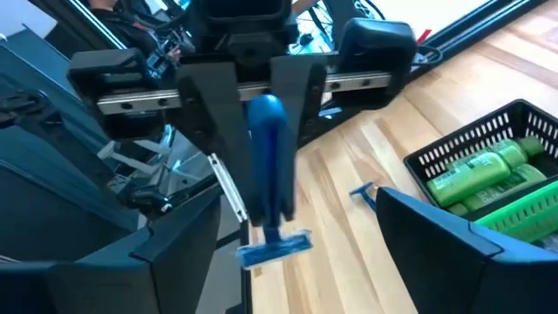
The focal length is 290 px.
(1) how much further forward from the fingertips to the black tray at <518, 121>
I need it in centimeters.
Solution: 25
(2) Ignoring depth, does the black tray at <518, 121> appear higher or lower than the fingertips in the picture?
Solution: higher
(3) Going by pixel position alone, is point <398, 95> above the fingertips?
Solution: yes
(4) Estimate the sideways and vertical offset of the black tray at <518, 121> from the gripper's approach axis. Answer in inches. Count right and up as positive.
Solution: [11, -1]
